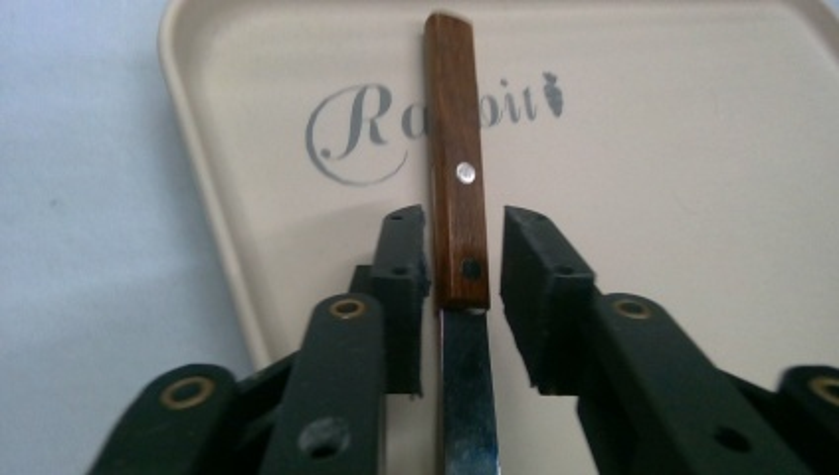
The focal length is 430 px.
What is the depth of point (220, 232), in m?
0.090
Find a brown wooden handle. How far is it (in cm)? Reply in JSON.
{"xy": [462, 274], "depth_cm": 10.4}
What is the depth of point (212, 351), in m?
0.092
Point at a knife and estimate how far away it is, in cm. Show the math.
Position in the image: (458, 224)
Endpoints: (433, 245), (485, 242)
Span in pixels = √((485 - 433)² + (245 - 242)²) = 52 px
Real span ≈ 1.3 cm
Depth = focal length · real span / span in pixels = 430 · 1.3 / 52 = 10.8 cm
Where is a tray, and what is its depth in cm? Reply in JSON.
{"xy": [659, 103], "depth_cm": 18.3}
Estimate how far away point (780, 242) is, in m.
0.178
